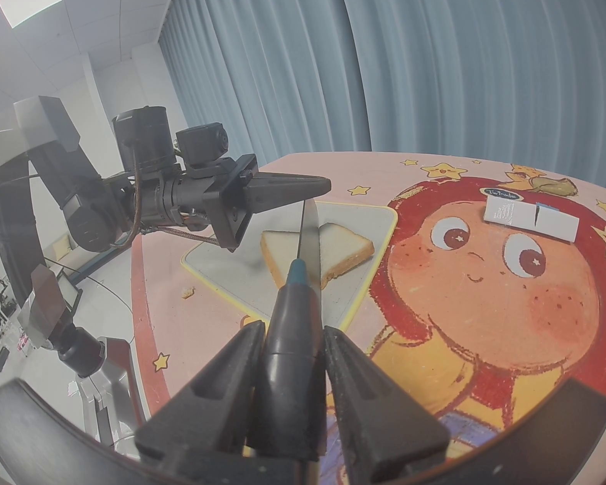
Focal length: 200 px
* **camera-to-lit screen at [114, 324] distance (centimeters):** no lit screen in view
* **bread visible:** yes
